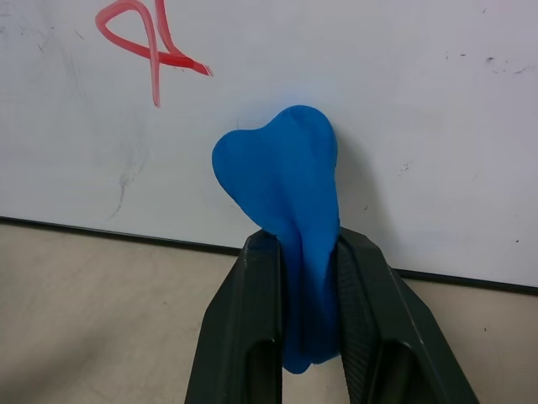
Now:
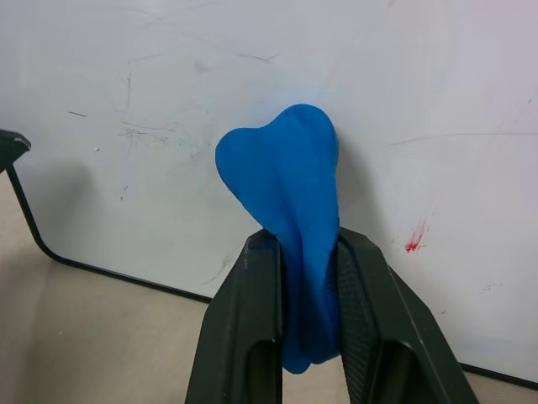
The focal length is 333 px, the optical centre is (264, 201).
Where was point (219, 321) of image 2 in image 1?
on the gripper
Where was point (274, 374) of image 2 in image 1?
on the gripper
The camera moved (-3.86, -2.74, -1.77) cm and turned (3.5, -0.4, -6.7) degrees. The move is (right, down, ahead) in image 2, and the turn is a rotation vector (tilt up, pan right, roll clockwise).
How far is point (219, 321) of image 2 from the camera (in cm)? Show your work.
Match in image 1: it moves with the camera, so can't triangulate
Depth ≈ 6.4 cm
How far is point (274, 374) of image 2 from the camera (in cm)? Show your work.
Match in image 1: it moves with the camera, so can't triangulate
Depth ≈ 6.2 cm
